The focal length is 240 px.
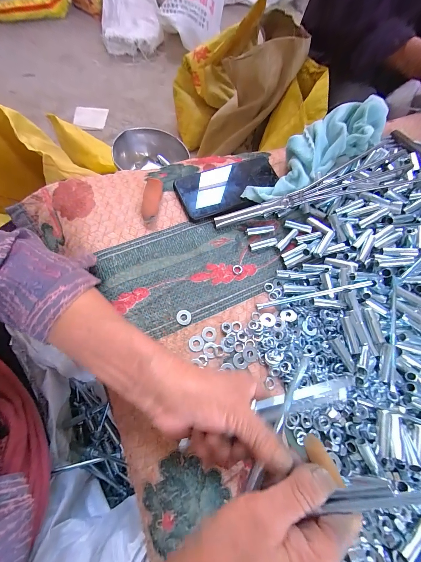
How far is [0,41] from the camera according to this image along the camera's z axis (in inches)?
42.38

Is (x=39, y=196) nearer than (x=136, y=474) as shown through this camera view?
No

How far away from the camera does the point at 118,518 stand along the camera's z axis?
305 millimetres

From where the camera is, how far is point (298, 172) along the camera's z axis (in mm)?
362

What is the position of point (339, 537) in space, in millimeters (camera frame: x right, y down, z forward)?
(84, 166, 159)

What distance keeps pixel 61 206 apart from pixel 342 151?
43.5 centimetres

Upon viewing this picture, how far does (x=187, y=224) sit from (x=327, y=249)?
20.4cm

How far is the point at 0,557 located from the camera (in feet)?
0.570

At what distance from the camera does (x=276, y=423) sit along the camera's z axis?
207mm

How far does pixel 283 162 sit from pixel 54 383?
497 mm

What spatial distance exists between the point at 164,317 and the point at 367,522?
0.288 m

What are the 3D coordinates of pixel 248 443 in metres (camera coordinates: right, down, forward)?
(0.030, 0.126, 0.190)

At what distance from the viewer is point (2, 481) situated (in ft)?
0.650

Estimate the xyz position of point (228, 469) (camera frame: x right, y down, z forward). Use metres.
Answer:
(0.018, 0.192, 0.249)

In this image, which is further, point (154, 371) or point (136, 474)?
point (136, 474)

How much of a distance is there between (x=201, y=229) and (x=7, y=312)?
241 millimetres

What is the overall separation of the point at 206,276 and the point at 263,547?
0.253 meters

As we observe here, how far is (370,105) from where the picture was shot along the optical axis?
1.234 feet

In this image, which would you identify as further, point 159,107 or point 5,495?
point 159,107

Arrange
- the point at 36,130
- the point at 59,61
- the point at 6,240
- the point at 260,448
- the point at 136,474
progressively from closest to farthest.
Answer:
1. the point at 260,448
2. the point at 6,240
3. the point at 136,474
4. the point at 36,130
5. the point at 59,61

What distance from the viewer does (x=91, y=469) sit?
0.367m

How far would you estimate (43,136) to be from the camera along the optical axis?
0.564m

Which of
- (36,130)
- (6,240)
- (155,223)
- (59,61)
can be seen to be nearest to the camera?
(6,240)
